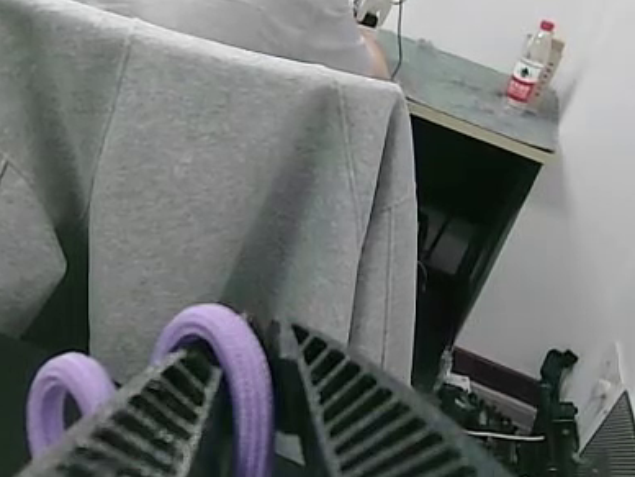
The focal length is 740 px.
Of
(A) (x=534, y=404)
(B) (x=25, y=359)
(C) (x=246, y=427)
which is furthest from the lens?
(A) (x=534, y=404)

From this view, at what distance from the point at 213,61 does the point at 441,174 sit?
137.2cm

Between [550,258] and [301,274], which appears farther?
[550,258]

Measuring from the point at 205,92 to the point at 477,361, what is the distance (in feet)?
5.099

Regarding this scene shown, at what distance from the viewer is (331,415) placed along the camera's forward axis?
105 millimetres

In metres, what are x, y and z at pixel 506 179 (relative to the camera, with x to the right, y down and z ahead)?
(0.484, -0.151, 1.892)

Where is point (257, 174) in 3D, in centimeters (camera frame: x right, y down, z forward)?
(-5.6, -6.0, 69.4)

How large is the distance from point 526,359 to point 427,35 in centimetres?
90.2

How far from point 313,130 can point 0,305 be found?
34.8 cm

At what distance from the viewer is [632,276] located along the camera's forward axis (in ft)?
5.395

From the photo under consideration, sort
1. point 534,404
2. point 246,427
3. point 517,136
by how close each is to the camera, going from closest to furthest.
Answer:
1. point 246,427
2. point 517,136
3. point 534,404

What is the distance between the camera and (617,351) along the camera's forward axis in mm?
1569

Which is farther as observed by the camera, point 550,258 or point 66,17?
point 550,258

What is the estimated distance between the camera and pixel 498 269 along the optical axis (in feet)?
6.282

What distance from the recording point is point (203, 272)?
2.401 ft

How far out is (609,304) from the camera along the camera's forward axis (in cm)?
173.1

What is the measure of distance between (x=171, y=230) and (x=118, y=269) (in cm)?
6.7

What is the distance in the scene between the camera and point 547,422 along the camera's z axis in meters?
1.705

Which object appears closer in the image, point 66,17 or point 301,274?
point 66,17

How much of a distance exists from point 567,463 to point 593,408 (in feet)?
0.416

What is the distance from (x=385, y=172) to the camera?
737mm

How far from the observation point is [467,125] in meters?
1.598

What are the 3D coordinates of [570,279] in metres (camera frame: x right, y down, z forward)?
(0.627, 0.101, 1.852)
